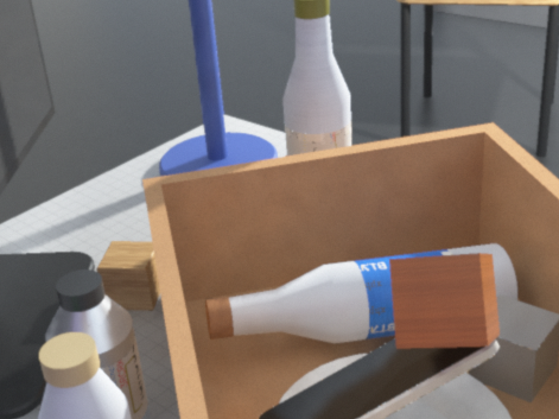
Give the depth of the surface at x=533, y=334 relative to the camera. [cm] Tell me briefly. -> Estimated at 58.1 cm.
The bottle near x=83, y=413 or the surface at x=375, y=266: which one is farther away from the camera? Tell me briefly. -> The surface at x=375, y=266, by depth.
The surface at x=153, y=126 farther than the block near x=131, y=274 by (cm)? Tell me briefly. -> 204.6 cm more distance.
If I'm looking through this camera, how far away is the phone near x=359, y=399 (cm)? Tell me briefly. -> Maybe 52.1 cm.
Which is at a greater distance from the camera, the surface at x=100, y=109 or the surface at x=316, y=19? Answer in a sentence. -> The surface at x=100, y=109 is deeper.
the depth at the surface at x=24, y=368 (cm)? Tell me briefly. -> Depth: 64.2 cm.
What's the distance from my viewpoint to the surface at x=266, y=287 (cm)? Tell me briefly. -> Maybe 72.8 cm.
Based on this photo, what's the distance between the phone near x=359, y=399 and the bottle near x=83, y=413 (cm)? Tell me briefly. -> Around 17.5 cm, point to point.
